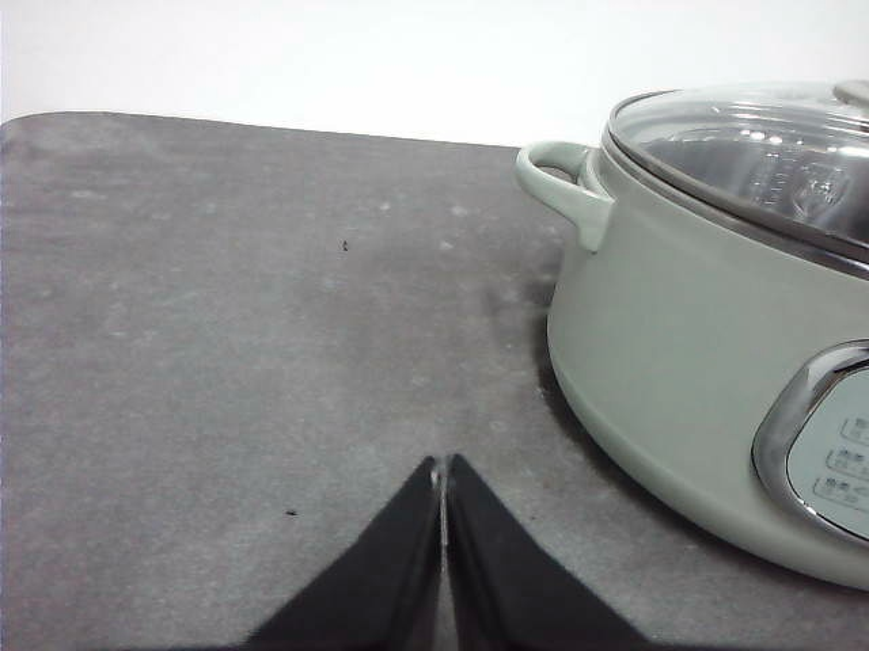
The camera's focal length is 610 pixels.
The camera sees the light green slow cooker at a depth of 22 cm.
